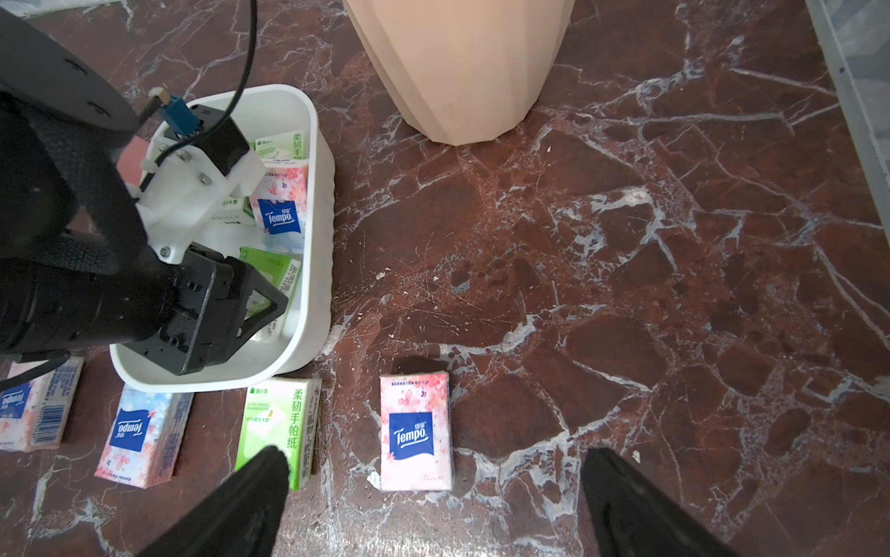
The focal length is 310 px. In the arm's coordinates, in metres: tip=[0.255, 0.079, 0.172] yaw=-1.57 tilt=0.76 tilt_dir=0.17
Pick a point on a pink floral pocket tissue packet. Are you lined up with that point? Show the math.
Pink floral pocket tissue packet: at (415, 428)
Going straight down, the gripper lands at: (468, 408)
Offset right in the picture ≈ -0.038 m
Offset up in the picture ≈ -0.011 m
Picture right, in the arm's axes = (cos(yaw), sin(yaw)) = (cos(-1.57), sin(-1.57)) = (0.001, -1.000)
Picture up, in the arm's axes = (-sin(yaw), cos(yaw)) = (1.000, 0.001)
Move = offset right × picture right + offset up × picture up = -0.038 × (0.001, -1.000) + (-0.011) × (1.000, 0.001) = (-0.011, 0.038) m
Target = tip + move = (0.255, 0.079) + (-0.011, 0.038) = (0.244, 0.117) m
Length of the move = √((-0.011)² + 0.038²) = 0.040 m
Lined up (within 0.02 m)? 0.040 ≥ 0.02, so no
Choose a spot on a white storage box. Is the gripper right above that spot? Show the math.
White storage box: at (273, 109)
Going straight down, the gripper lands at: (468, 408)
Offset right in the picture ≈ -0.176 m
Offset up in the picture ≈ 0.250 m
Picture right, in the arm's axes = (cos(yaw), sin(yaw)) = (cos(-1.57), sin(-1.57)) = (0.001, -1.000)
Picture up, in the arm's axes = (-sin(yaw), cos(yaw)) = (1.000, 0.001)
Move = offset right × picture right + offset up × picture up = -0.176 × (0.001, -1.000) + 0.250 × (1.000, 0.001) = (0.250, 0.176) m
Target = tip + move = (0.255, 0.079) + (0.250, 0.176) = (0.505, 0.255) m
Length of the move = √(0.250² + 0.176²) = 0.306 m
Lined up (within 0.02 m)? 0.306 ≥ 0.02, so no
